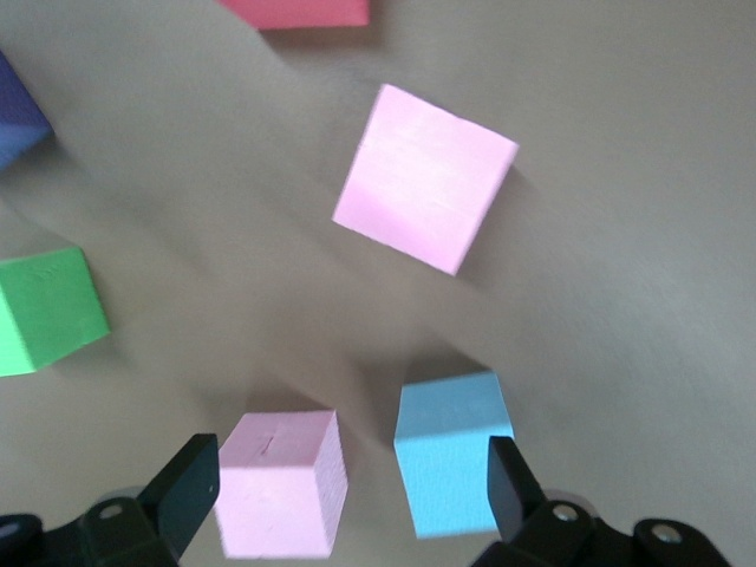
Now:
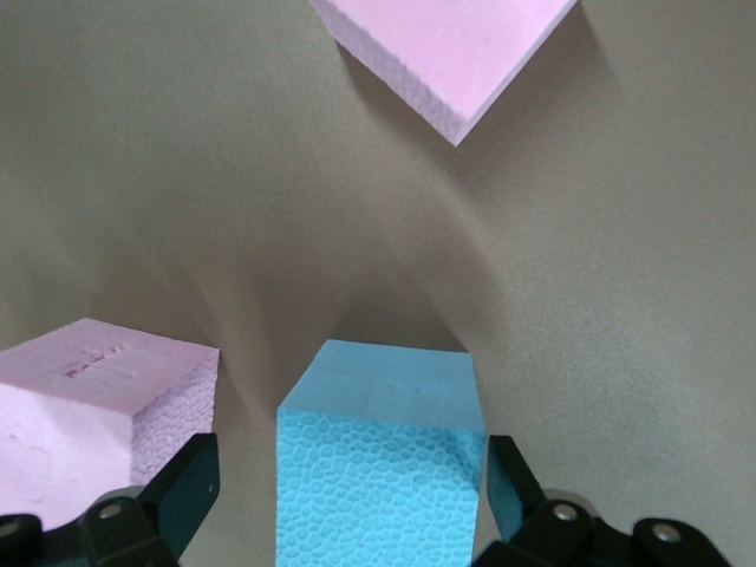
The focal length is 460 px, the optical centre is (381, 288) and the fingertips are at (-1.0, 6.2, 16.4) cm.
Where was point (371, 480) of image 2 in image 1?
[456, 470]
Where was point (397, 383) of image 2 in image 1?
[455, 407]
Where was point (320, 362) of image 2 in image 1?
[405, 405]
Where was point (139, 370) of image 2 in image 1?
[299, 438]
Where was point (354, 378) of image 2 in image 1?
[429, 411]
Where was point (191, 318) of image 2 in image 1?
[310, 395]
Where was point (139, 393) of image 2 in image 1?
[309, 453]
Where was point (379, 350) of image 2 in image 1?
[437, 386]
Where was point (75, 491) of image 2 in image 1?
[290, 518]
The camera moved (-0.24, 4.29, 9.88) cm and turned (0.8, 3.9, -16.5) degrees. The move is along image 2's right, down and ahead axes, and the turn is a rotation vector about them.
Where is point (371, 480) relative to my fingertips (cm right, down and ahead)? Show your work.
In image 1: (456, 470)
Lens distortion: small
With the camera's turn undone = (456, 470) rotated by (-0.8, -3.9, 16.5) degrees = (369, 486)
Disparity in y = 486 − 480 = 6 px, too small to triangulate
Estimated depth ≈ 13.0 cm
Right of the camera = (x − centre x) × depth / focal length = (371 − 381) × 13.0 / 460 = -0.3 cm
Down from the camera = (y − centre y) × depth / focal length = (480 − 288) × 13.0 / 460 = 5.4 cm
From the fingertips = (right, down, depth) − fingertips = (-0.3, 5.4, 13.0) − (-1.0, 6.2, 16.4) = (0.7, -0.8, -3.4) cm
Between the fingers? maybe
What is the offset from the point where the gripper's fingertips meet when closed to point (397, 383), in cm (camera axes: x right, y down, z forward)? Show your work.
In image 1: (455, 407)
Lens distortion: small
With the camera's turn undone = (455, 407) rotated by (-0.8, -3.9, 16.5) degrees = (386, 425)
Disparity in y = 425 − 383 = 42 px
Pixels from centre = 425 − 288 = 137 px
Depth = (focal length × move down − pixels from centre × move ahead) / disparity = (460 × 4.29 − 137 × 9.88) / 42 = (1973.4 − 1353.56) / 42 = 619.84 / 42 = 14.8 cm
Right of the camera = (x − centre x) × depth / focal length = (397 − 381) × 14.8 / 460 = 0.5 cm
Down from the camera = (y − centre y) × depth / focal length = (383 − 288) × 14.8 / 460 = 3.1 cm
From the fingertips = (right, down, depth) − fingertips = (0.5, 3.1, 14.8) − (-1.0, 6.2, 16.4) = (1.5, -3.1, -1.6) cm
Between the fingers? no
